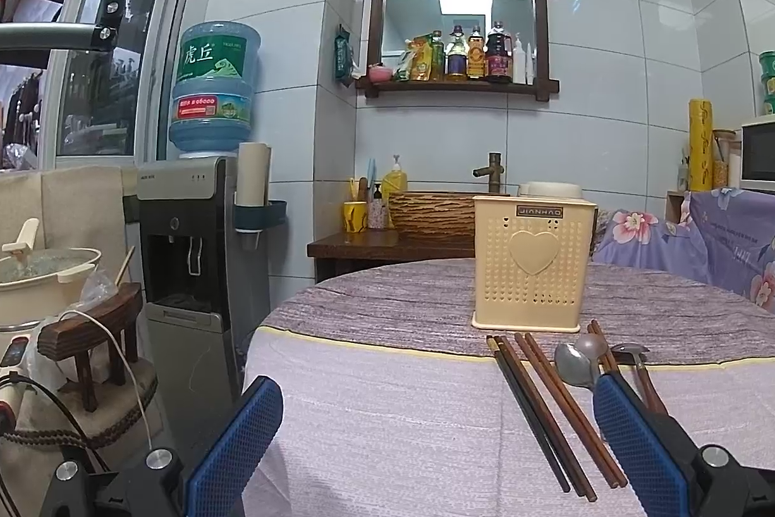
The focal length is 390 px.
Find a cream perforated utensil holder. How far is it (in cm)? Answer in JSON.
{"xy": [529, 264], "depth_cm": 43.3}
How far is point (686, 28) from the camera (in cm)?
121.7
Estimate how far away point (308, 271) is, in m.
1.155
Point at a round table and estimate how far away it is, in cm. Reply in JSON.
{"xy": [406, 449], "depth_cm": 23.7}
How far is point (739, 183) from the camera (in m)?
1.007
